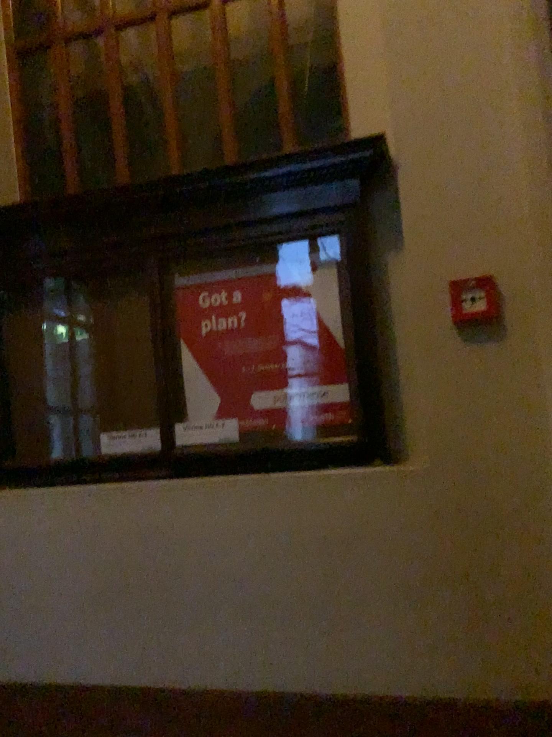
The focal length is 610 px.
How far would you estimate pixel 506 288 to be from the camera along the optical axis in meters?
1.92

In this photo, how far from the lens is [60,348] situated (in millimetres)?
2465

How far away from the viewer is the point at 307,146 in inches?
90.5

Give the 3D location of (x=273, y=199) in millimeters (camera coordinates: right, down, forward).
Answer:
(-6, -570, 2148)

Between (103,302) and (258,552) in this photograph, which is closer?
(258,552)

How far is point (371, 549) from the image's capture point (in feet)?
6.70

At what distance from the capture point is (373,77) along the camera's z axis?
7.13 ft

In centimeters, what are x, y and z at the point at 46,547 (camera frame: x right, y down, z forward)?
(-89, 72, 237)

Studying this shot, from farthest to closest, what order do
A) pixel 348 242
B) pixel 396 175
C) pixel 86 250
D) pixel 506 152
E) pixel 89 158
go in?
pixel 89 158
pixel 86 250
pixel 348 242
pixel 396 175
pixel 506 152

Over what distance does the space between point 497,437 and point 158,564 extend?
1.28m

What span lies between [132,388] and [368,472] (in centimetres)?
97

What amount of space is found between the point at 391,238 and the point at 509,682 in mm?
1508

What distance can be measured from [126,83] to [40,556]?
203 cm

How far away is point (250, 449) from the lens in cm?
220

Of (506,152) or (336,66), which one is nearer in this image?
(506,152)

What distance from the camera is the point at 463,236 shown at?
1952mm

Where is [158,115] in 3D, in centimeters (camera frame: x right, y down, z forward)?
(-51, -107, 267)

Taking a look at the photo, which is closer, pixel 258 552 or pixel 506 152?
pixel 506 152

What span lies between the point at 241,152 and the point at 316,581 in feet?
5.57

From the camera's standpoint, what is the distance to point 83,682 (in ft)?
7.60

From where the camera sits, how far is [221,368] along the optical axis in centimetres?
229

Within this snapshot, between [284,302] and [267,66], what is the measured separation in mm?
1040

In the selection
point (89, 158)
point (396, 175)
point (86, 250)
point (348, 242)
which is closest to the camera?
point (396, 175)
